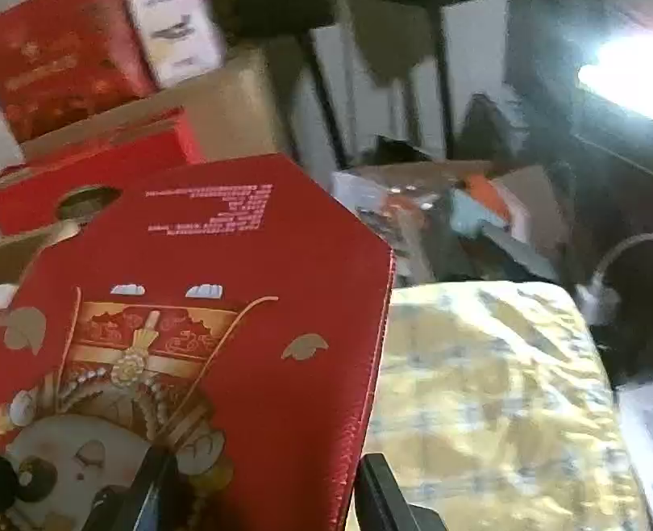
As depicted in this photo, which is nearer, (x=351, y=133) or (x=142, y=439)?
(x=142, y=439)

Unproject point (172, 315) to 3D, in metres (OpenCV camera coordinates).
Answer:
(-0.049, 0.016, 0.153)

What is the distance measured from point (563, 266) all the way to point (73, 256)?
61.9 centimetres

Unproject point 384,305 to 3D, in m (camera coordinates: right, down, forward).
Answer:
(0.016, 0.011, 0.137)

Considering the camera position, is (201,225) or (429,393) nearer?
(201,225)

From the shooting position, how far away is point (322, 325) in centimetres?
13.7

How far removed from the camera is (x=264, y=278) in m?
0.15

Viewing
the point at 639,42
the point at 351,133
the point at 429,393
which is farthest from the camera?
the point at 351,133

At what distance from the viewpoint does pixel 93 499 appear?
11.6cm

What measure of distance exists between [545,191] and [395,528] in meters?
0.72

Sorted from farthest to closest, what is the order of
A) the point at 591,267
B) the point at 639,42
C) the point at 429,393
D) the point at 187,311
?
the point at 591,267 → the point at 639,42 → the point at 429,393 → the point at 187,311

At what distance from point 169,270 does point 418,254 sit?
51.7 centimetres

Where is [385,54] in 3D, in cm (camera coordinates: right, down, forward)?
(13.3, -44.6, 97.9)

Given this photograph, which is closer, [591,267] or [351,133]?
[591,267]

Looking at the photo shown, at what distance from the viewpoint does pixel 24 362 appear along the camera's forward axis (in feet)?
0.50

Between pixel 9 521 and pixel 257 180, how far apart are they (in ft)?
0.49

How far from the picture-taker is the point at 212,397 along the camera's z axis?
13.0 cm

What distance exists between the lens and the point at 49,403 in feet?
0.46

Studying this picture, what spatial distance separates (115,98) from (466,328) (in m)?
0.56

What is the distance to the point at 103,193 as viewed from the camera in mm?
622

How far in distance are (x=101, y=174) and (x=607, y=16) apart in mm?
823

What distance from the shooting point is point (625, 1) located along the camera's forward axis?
0.62 m

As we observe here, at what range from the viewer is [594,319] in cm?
47.6
